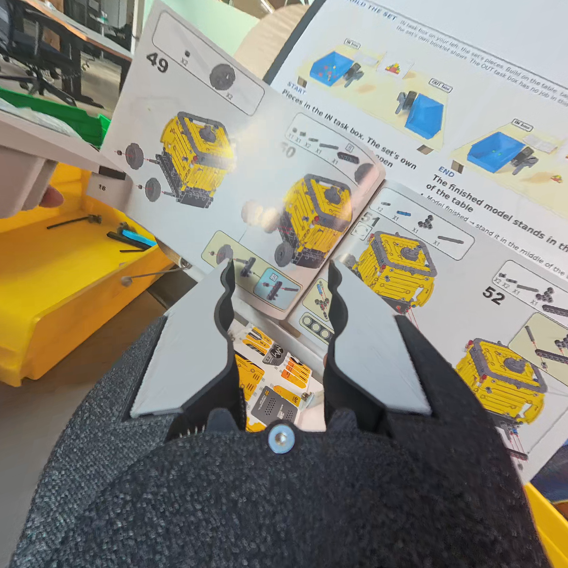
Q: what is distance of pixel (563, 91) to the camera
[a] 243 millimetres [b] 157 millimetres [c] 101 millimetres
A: b
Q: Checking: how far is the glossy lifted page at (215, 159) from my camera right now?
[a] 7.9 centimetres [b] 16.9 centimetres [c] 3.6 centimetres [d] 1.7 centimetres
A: b
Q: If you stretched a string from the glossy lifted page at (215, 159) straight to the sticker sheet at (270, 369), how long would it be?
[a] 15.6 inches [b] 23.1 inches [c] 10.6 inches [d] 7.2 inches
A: c
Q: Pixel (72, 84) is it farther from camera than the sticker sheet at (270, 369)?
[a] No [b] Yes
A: b
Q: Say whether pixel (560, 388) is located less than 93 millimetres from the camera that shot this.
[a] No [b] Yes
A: a
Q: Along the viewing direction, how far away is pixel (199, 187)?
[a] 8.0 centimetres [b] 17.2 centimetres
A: b
